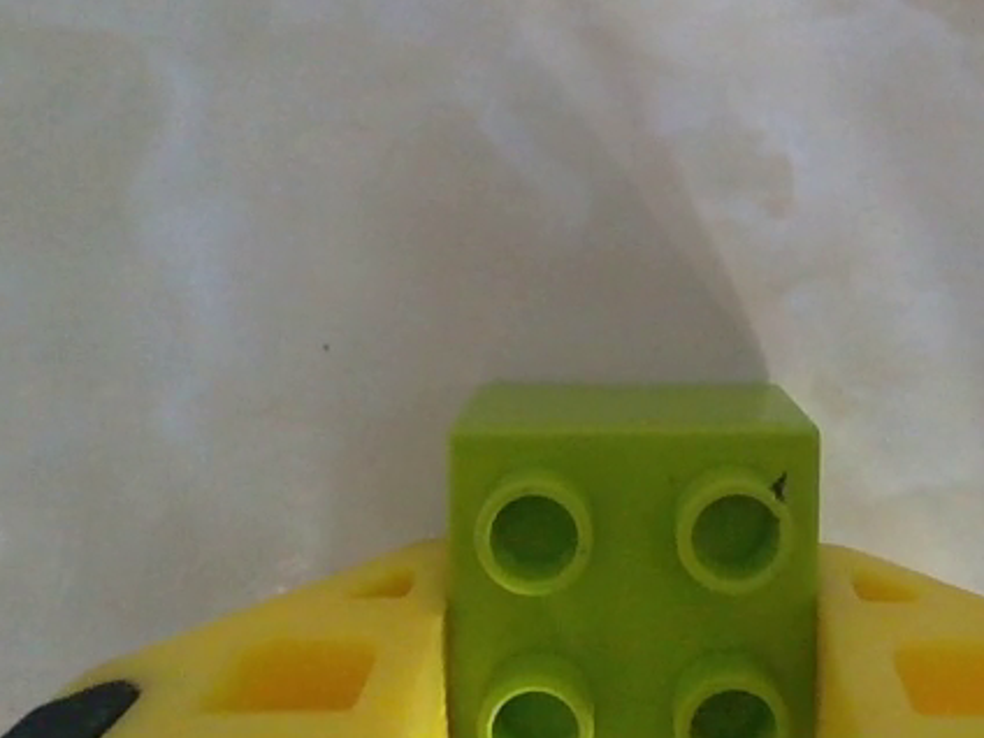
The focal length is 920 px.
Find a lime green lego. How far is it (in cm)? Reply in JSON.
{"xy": [632, 639], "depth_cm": 7.5}
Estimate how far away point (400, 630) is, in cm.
7.2
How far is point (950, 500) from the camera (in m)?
0.10
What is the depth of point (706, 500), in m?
0.07
